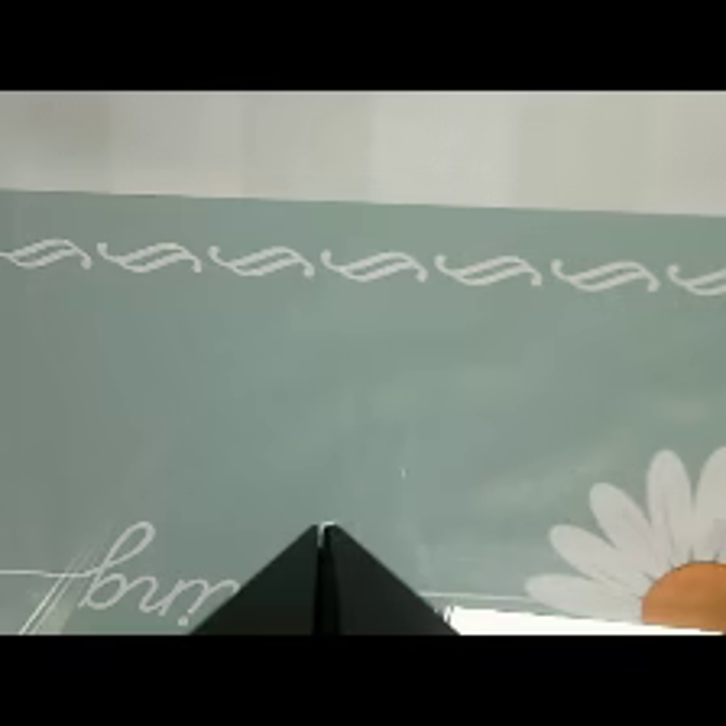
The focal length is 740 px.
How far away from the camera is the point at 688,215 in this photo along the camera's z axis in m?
0.22

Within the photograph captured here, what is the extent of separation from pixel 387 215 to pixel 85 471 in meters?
0.14

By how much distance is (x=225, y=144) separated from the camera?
0.751 ft

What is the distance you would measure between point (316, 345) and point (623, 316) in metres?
0.10

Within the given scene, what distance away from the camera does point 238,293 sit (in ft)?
0.80

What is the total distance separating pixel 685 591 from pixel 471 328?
0.405 feet

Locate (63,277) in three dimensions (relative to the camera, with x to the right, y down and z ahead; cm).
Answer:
(-8.4, -4.2, 24.6)

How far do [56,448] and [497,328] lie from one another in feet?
0.52

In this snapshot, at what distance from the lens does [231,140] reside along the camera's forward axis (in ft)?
0.75

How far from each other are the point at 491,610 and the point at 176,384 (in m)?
0.14

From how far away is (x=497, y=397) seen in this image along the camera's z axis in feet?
0.81

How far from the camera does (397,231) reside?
0.763ft

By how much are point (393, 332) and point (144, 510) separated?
4.40 inches

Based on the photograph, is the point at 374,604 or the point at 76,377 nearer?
the point at 374,604

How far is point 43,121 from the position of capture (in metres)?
0.23

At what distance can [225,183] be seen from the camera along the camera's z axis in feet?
0.76

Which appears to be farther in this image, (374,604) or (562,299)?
(562,299)

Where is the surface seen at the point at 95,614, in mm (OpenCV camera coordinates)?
(-85, 81, 287)

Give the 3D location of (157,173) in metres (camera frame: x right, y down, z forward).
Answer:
(-0.050, -0.072, 0.233)

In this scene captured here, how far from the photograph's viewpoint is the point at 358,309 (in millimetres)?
241
